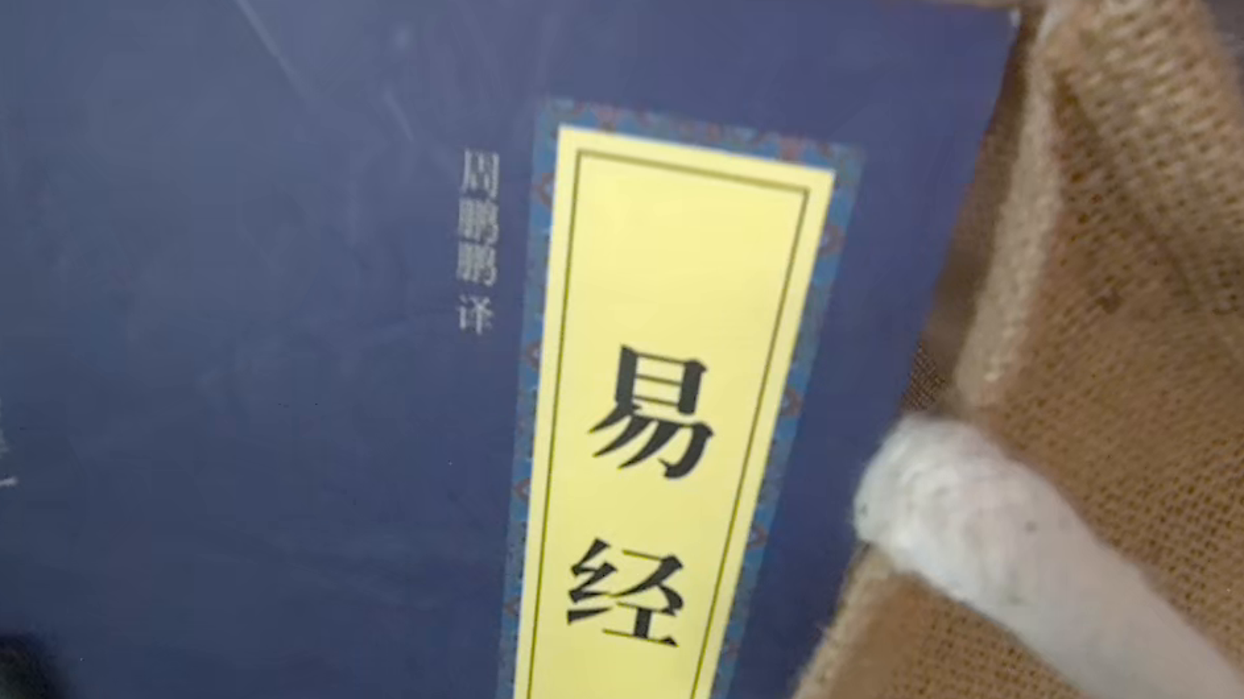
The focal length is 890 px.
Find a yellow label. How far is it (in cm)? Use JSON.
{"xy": [689, 228], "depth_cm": 9.1}
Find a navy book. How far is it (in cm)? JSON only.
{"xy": [355, 284], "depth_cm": 9.7}
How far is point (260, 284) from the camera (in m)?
0.096
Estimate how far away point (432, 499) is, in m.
0.108
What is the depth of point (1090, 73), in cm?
8.5
